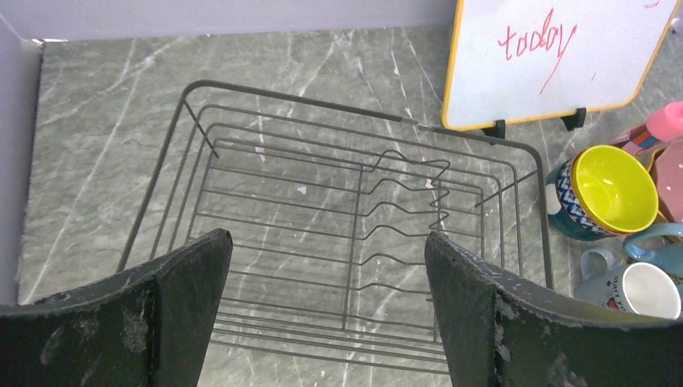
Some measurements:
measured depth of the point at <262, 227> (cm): 44
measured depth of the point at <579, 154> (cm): 43
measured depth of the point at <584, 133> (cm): 57
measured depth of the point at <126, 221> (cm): 42
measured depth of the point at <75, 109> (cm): 46
